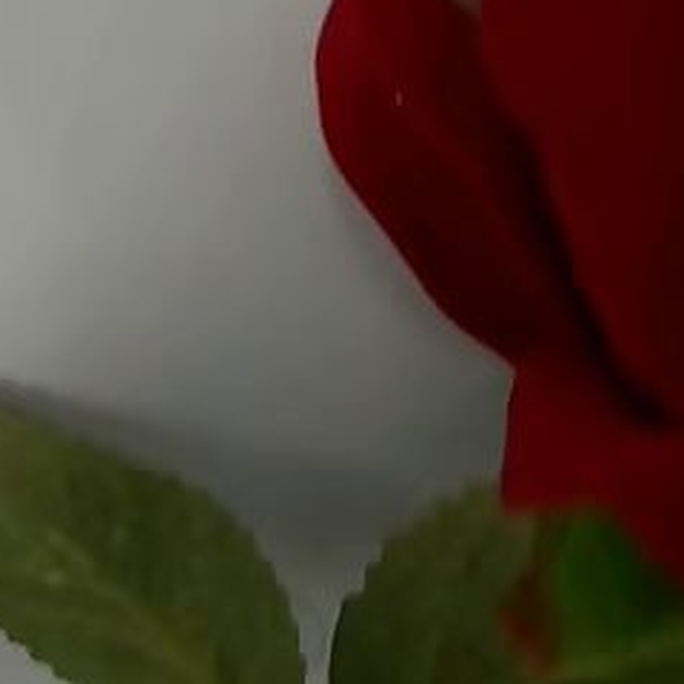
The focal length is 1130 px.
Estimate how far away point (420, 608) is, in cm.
10.1
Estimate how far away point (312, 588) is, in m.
0.114
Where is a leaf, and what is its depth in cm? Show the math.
Pixel: (158, 608)
Edge pixels: (20, 646), (164, 476)
Size in pixels = √((164 - 20)² + (646 - 476)²) = 223 px
True size ≈ 1.9 cm
Depth = focal length · true size / size in pixels = 1130 · 1.9 / 223 = 9.6 cm
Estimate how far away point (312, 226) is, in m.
0.099
